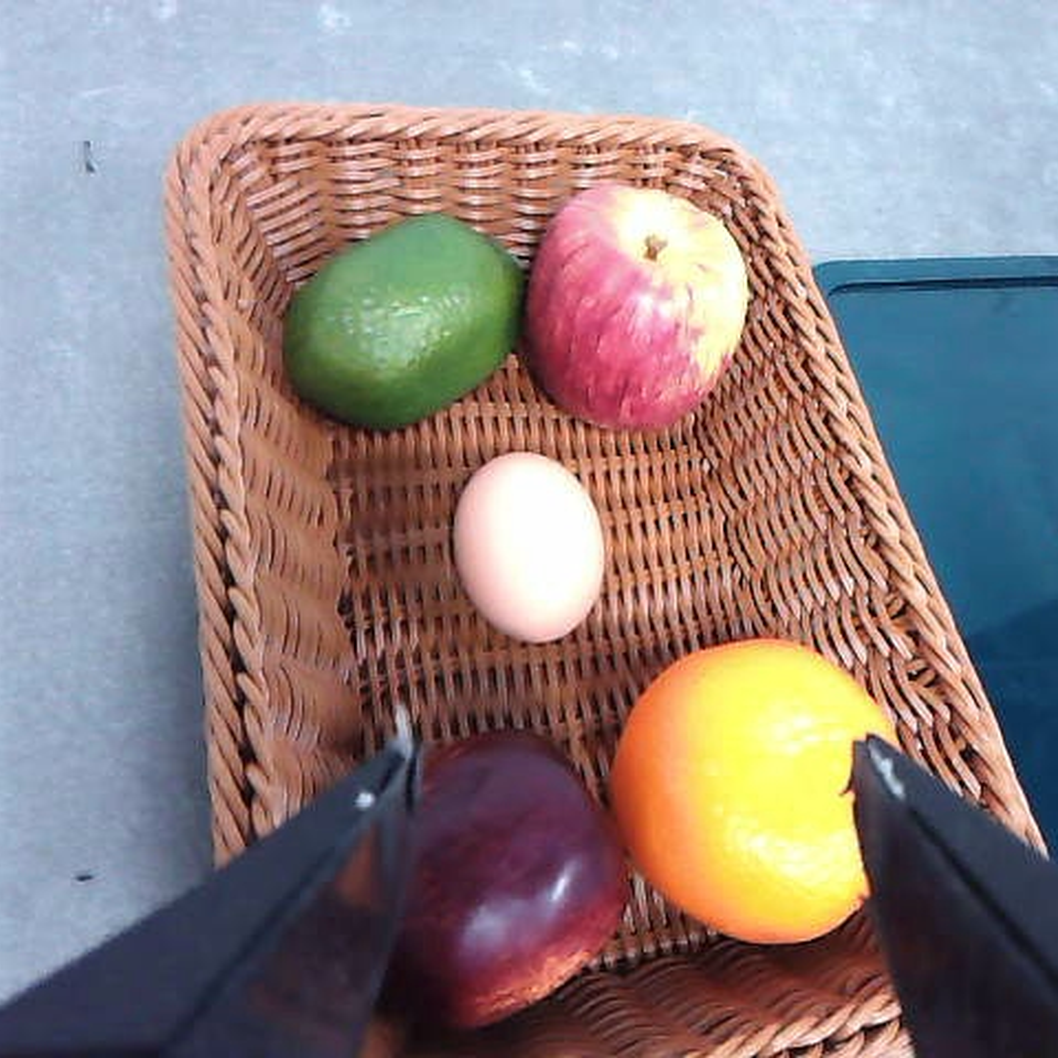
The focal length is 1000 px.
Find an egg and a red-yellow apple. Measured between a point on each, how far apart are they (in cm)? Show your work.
Egg: pixel (525, 534), depth ≈ 28.4 cm
Red-yellow apple: pixel (640, 285), depth ≈ 29.7 cm
Offset in the image plane ≈ 8.1 cm
Depth offset = 29.7 - 28.4 = 1.3 cm
Total distance = sqrt(offset in the image plane^2 + depth offset^2) = sqrt(8.1^2 + 1.3^2) = 8.2 cm
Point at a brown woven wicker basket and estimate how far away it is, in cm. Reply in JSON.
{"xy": [757, 519], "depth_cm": 33.8}
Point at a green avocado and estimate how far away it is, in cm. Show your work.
Position in the image: (408, 318)
Edge pixels: (296, 389), (509, 256)
Apparent size = sqrt((509 - 296)^2 + (389 - 256)^2) = 251 px
True size ≈ 7.7 cm
Depth = focal length * true size / apparent size = 1000 * 7.7 / 251 = 30.7 cm
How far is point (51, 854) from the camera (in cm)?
26.2
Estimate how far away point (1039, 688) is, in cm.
36.2
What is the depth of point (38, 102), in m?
0.369
